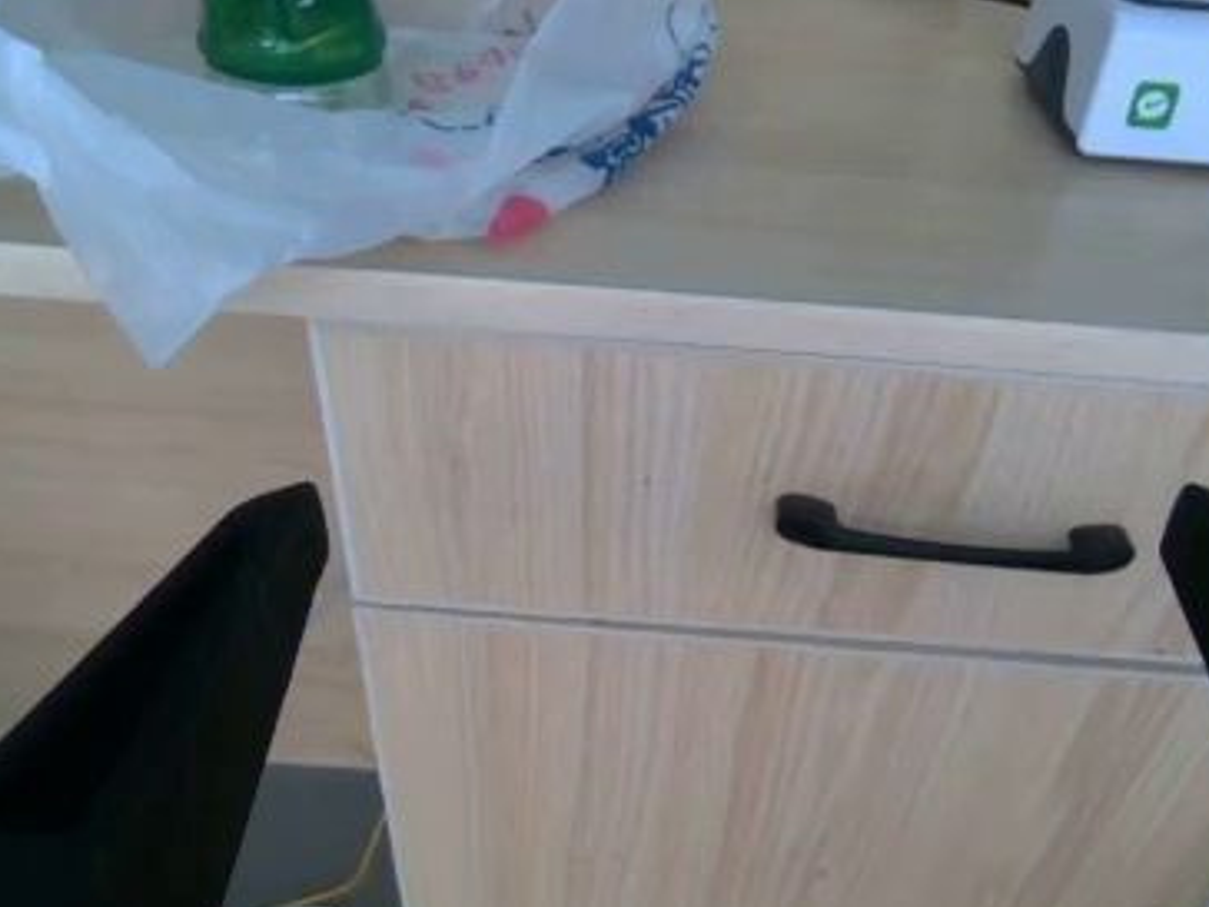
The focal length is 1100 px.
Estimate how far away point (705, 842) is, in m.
0.535
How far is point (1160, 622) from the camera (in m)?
0.426
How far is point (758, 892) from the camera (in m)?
0.564
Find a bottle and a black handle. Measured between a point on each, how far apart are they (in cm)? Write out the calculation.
Bottle: at (293, 31), depth: about 38.0 cm
Black handle: at (1097, 546), depth: about 38.7 cm
Gap across the image: about 33.6 cm
Depth gap = 38.7 - 38.0 = 0.7 cm
Total distance = sqrt(gap across the image^2 + depth gap^2) = sqrt(33.6^2 + 0.7^2) = 33.6 cm
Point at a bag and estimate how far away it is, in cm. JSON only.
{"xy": [28, 74], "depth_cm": 26.3}
